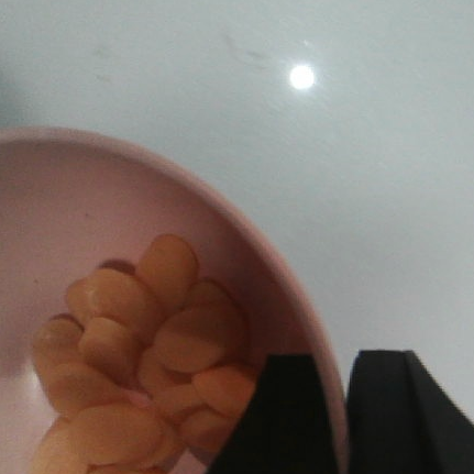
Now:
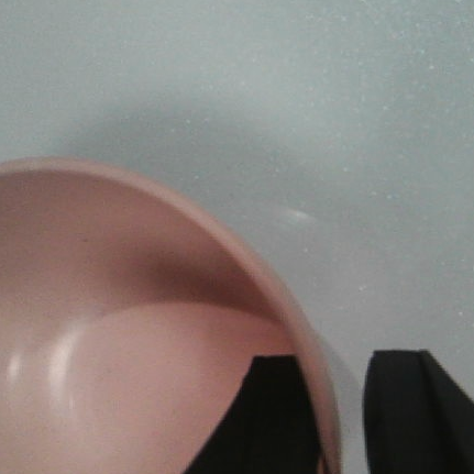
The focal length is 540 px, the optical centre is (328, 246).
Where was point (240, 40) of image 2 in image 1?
[385, 239]
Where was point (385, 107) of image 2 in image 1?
[473, 284]
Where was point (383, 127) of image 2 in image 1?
[472, 295]
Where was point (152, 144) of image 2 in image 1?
[328, 297]
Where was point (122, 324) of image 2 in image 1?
hidden
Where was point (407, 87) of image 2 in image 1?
out of view
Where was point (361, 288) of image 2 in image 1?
[465, 391]
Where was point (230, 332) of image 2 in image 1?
hidden
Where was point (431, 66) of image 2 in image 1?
out of view
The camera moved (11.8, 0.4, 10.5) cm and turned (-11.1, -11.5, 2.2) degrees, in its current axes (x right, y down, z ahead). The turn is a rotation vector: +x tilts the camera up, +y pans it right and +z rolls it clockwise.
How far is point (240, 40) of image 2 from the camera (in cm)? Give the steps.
Match in image 1: (385, 239)
Lens distortion: small
Corrected for the turn = (385, 239) rotated by (11.1, 11.5, -2.2) degrees = (499, 125)
Shift in x = 499 - 240 = 259 px
Pixels from centre = 499 - 328 = 171 px
Depth = (focal length * move right - pixels from centre * move ahead) / shift = (540 * 11.8 - 171 * 10.5) / 259 = (6372 - 1795.5) / 259 = 4576.5 / 259 = 17.7 cm
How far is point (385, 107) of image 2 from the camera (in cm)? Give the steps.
Match in image 1: (473, 284)
Lens distortion: small
Corrected for the turn = (473, 284) rotated by (11.1, 11.5, -2.2) degrees = (599, 169)
Shift in x = 599 - 385 = 214 px
Pixels from centre = 599 - 328 = 271 px
Depth = (focal length * move right - pixels from centre * move ahead) / shift = (540 * 11.8 - 271 * 10.5) / 214 = (6372 - 2845.5) / 214 = 3526.5 / 214 = 16.5 cm
